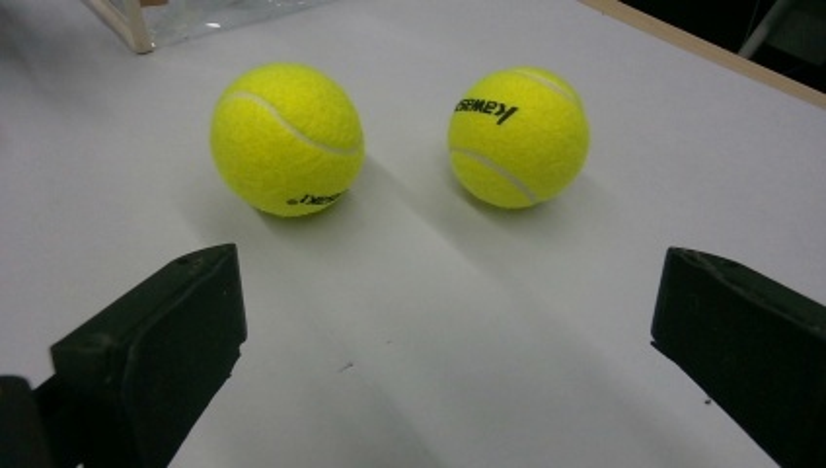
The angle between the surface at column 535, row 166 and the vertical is 17°.
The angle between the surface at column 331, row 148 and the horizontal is 63°.
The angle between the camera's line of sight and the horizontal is 51°.
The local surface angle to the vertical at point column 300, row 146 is 37°.
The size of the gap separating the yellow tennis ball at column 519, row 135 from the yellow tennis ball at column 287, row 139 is 4.2 centimetres.
